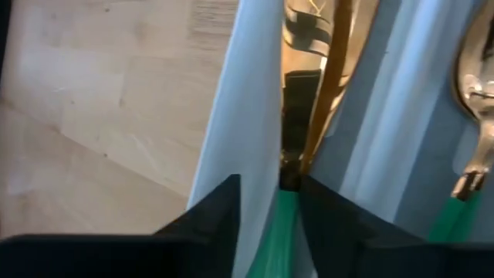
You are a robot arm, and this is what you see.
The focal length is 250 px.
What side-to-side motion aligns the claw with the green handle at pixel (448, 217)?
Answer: right: 59 mm
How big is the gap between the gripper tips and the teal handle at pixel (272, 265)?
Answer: 35 mm
